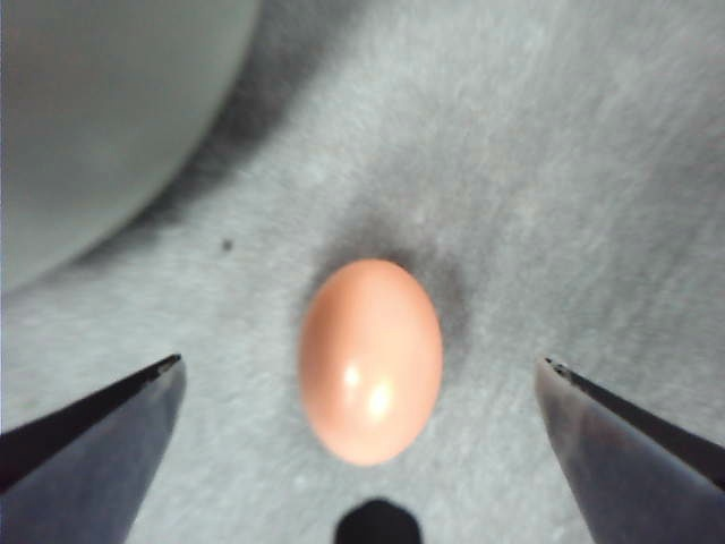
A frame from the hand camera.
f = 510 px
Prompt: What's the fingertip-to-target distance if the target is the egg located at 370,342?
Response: 0.8 cm

